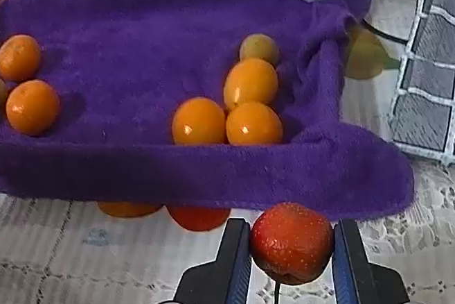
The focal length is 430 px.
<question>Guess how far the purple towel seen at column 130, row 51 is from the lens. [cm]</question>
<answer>32.8 cm</answer>
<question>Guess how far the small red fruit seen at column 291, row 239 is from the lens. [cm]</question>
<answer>11.1 cm</answer>
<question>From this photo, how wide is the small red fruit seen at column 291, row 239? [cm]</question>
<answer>2.3 cm</answer>
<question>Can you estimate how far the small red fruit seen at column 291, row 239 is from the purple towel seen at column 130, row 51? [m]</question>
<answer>0.269 m</answer>
